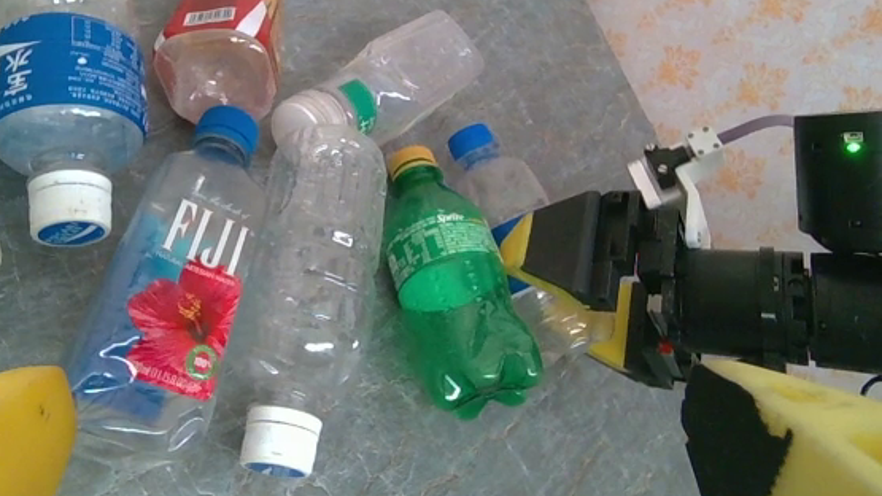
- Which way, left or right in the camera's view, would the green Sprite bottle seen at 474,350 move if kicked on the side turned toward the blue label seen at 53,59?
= right
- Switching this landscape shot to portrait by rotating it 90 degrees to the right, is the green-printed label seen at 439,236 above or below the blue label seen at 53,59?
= below
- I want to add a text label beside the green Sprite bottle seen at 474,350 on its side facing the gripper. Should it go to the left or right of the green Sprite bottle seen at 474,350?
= left
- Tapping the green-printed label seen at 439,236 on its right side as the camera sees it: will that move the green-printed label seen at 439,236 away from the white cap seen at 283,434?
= no
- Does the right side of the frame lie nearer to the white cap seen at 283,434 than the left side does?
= no
